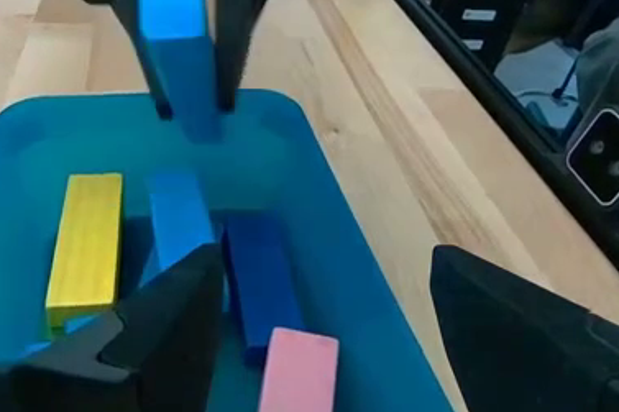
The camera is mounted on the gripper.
Operator: If this photo were rotated 90 degrees clockwise, would the yellow bar located at (86, 243) end up nearer the bottom or top?
Robot: top
Operator: Which way should the yellow bar located at (86, 243) slide to reach the farther side edge of the photo, left or right?
Robot: right
Operator: Which half of the picture (right or left) would you mask so that the lighter blue bar located at (174, 220) stays visible?
Robot: right
Operator: When the lighter blue bar located at (174, 220) is dragged toward the photo's centre, which side of it trails, right or left?
Robot: left
